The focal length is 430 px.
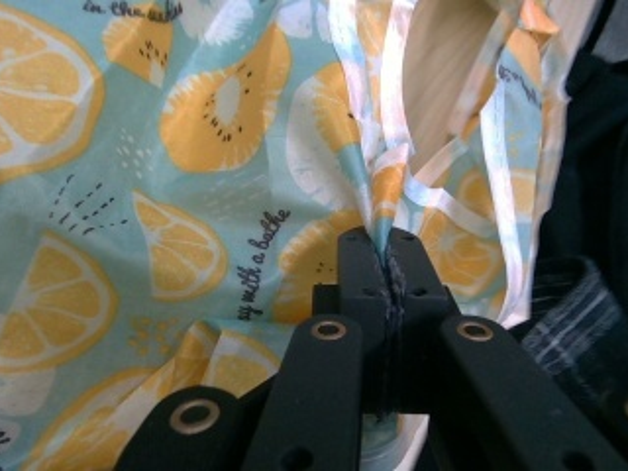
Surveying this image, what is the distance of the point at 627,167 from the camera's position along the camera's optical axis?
0.26 metres

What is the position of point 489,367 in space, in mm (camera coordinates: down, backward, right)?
(20, -61, 26)

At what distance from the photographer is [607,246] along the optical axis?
0.756ft

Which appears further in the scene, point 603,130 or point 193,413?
point 603,130

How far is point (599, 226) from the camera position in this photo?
24.0 centimetres

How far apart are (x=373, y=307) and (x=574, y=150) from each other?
266 mm

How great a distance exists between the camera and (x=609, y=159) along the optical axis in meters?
0.27

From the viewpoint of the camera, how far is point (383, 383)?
0.08 metres

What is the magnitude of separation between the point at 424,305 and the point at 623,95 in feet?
1.07

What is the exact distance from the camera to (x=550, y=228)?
0.783 feet

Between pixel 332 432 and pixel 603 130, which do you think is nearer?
pixel 332 432

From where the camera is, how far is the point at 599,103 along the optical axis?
29.9 centimetres

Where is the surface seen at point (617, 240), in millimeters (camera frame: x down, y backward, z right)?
(3, -232, 173)

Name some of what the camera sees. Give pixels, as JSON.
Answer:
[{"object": "white trim strip", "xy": [393, 89]}]

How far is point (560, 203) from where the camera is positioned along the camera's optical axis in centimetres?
25.0

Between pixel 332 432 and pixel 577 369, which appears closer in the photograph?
pixel 332 432

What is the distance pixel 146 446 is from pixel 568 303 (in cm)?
18.9

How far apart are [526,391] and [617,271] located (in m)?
0.21
